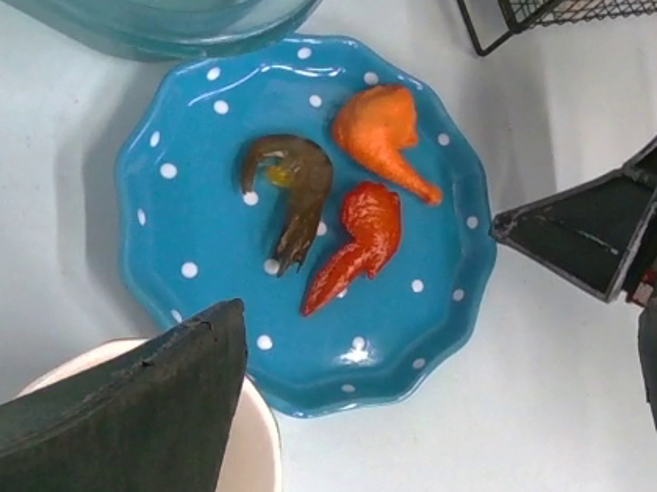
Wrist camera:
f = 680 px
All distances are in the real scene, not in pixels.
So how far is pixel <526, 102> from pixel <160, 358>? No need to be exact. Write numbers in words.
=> thirty-eight centimetres
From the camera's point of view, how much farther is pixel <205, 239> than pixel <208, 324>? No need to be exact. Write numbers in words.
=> twenty centimetres
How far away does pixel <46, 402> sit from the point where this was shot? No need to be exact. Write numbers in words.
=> ten centimetres
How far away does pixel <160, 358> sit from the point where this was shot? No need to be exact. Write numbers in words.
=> eleven centimetres
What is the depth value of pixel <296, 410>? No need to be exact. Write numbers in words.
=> thirty-two centimetres
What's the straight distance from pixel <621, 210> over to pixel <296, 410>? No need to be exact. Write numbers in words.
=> eighteen centimetres
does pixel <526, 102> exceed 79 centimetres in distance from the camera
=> no
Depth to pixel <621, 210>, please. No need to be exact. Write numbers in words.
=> thirty-one centimetres
